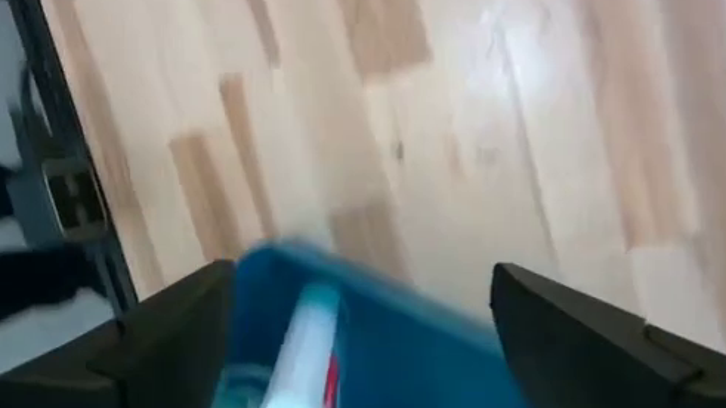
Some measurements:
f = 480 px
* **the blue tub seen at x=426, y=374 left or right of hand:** Right.
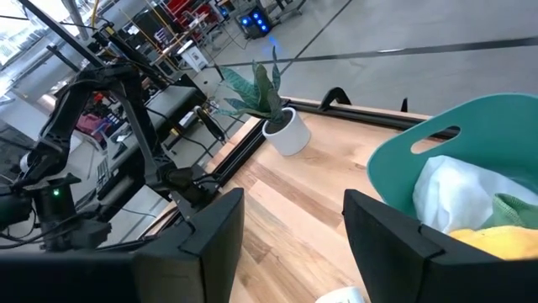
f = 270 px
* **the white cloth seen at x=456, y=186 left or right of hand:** Right.
